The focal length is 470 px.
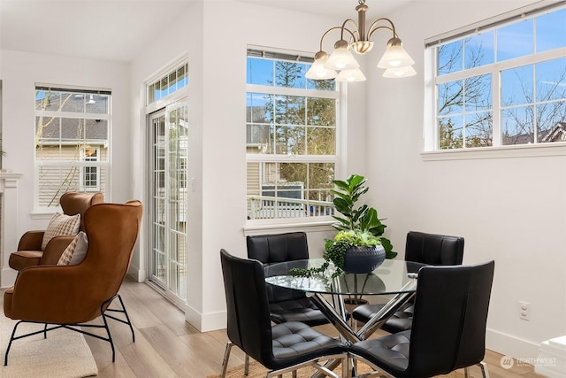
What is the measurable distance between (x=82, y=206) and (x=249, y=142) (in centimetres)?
205

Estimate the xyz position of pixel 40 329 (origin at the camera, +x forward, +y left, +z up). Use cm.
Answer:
(380, 197, -114)

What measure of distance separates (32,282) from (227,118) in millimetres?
1929

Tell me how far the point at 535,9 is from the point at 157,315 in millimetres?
3919

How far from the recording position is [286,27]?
4.29 meters

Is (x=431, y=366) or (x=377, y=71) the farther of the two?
(x=377, y=71)

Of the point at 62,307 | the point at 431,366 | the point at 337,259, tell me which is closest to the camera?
the point at 431,366

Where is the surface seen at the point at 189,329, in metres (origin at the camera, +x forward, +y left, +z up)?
(3.93, 0.78, -1.18)

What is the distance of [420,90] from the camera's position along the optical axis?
160 inches

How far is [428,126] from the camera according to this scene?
4055 mm

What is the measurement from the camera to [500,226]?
3.40m

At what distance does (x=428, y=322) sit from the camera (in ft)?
6.42

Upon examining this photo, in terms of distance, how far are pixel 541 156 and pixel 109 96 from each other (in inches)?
207

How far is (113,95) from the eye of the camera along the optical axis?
6.23 metres

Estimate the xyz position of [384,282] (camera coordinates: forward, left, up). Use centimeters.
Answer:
(246, -53, -49)

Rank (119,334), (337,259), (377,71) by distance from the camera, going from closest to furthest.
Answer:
(337,259)
(119,334)
(377,71)

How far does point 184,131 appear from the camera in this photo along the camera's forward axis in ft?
15.0

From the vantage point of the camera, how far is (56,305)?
10.2ft

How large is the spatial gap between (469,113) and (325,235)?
1.69 metres

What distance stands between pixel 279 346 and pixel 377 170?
8.70 ft

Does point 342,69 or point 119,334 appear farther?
point 119,334

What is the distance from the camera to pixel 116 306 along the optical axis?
462 centimetres

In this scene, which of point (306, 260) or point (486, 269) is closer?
point (486, 269)
